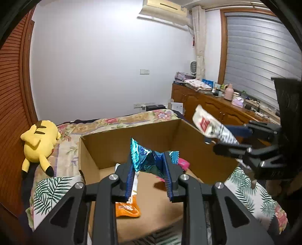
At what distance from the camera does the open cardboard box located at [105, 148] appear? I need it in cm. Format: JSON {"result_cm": 29.0}
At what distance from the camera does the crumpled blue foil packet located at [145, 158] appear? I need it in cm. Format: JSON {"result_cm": 11.5}
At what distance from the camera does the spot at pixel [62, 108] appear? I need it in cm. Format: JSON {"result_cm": 146.9}
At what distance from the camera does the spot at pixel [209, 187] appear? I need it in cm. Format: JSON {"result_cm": 7.1}
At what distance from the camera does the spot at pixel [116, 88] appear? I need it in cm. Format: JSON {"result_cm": 176.1}
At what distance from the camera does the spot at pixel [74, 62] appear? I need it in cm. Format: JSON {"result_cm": 124.5}
